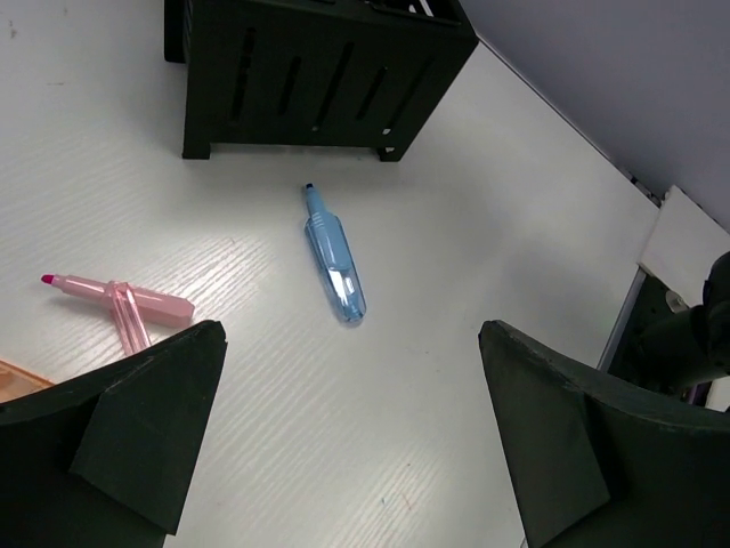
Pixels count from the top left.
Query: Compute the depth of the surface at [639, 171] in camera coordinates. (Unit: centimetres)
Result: That's 61.1 centimetres.
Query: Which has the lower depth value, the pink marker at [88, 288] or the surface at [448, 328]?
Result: It looks like the pink marker at [88, 288] is nearer.
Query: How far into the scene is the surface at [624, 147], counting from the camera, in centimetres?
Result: Around 60.5 centimetres.
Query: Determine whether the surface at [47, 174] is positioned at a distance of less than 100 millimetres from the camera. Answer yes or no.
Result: no
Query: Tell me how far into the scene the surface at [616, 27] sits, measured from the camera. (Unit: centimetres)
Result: I'd say 53.6 centimetres.
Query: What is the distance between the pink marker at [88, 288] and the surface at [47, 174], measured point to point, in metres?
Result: About 0.093 metres, straight-line.
